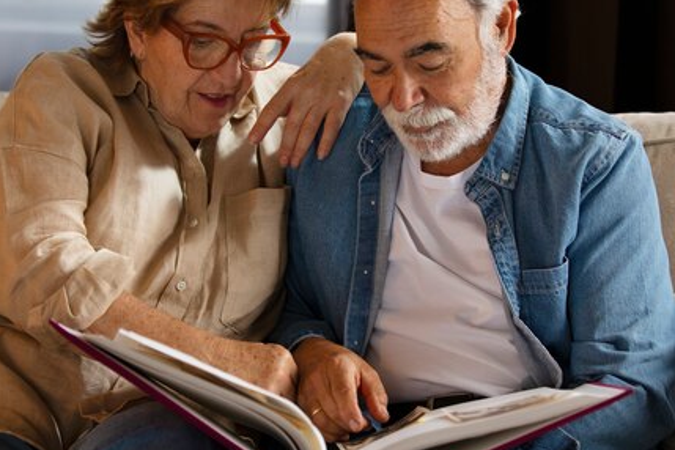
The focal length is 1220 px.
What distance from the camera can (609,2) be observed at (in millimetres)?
2537

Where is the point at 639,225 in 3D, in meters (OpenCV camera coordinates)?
(0.41, 0.00, 1.68)

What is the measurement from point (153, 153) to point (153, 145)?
0.01m

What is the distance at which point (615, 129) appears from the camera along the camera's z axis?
67.3 inches

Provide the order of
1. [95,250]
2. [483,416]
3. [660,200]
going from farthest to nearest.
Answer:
[660,200]
[95,250]
[483,416]

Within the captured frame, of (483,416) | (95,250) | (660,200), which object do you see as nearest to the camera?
(483,416)

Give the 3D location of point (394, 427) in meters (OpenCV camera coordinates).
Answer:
(0.07, 0.24, 1.42)

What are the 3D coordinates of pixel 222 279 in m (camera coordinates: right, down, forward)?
(-0.17, 0.08, 1.79)

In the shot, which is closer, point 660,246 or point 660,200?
point 660,246

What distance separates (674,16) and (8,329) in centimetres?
152

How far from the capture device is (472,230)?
1743mm

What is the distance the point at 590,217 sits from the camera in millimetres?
1676

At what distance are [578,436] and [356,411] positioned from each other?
0.32 metres

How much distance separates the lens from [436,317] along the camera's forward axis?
5.76 feet

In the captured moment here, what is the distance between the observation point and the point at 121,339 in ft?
4.24

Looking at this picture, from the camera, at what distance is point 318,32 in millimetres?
2797

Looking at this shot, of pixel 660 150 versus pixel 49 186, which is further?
pixel 660 150

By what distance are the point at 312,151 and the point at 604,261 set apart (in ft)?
1.56

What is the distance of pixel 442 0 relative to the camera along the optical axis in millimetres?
1607

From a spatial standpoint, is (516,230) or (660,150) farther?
(660,150)

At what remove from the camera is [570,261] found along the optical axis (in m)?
1.70

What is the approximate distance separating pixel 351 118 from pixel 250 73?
0.57 ft

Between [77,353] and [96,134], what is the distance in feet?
1.03
